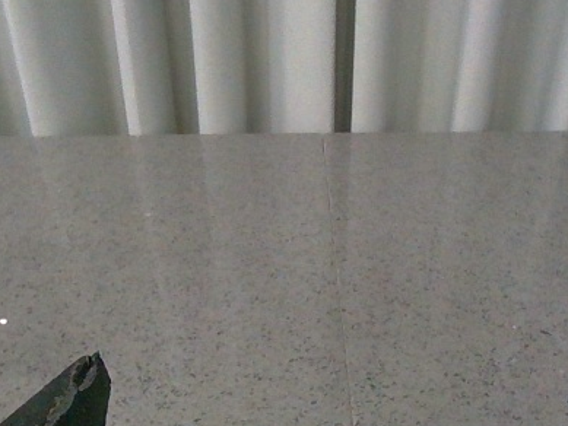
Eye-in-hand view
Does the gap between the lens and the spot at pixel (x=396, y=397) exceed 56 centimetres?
no
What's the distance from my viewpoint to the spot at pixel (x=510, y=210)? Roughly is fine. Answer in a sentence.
The camera sees the spot at pixel (x=510, y=210) at a depth of 50 centimetres.
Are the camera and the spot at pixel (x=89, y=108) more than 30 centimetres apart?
yes
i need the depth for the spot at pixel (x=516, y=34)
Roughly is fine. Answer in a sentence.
Judging by eye, the spot at pixel (x=516, y=34) is 65 centimetres from the camera.
